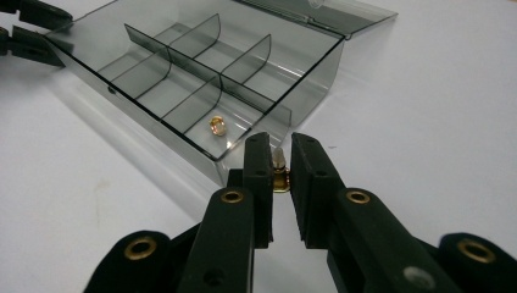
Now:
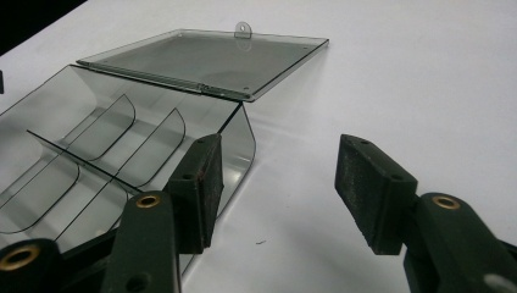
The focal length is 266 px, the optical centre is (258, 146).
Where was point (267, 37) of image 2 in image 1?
out of view
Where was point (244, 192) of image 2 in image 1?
[318, 112]
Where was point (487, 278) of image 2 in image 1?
on the gripper
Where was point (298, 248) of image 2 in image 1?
[361, 156]
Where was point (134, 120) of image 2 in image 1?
[217, 41]
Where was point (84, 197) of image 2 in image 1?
[177, 93]
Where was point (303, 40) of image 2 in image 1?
[375, 10]
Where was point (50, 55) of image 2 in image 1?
out of view
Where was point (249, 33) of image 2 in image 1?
out of view
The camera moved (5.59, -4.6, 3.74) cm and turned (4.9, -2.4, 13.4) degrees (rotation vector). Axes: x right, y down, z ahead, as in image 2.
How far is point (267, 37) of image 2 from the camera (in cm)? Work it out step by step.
In image 1: out of view, so can't triangulate
Depth by eye: about 25.9 cm
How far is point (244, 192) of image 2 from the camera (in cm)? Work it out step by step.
In image 1: (318, 112)
Lens distortion: small
Corrected for the turn = (318, 112) rotated by (-4.9, 2.4, -13.4) degrees = (322, 120)
Parallax in x = 322 - 244 = 78 px
Pixels from centre = 322 - 258 = 64 px
Depth = (focal length * move right - pixels from centre * move ahead) / parallax = (266 * 5.59 - 64 * 3.74) / 78 = (1486.94 - 239.36) / 78 = 1247.58 / 78 = 16.0 cm
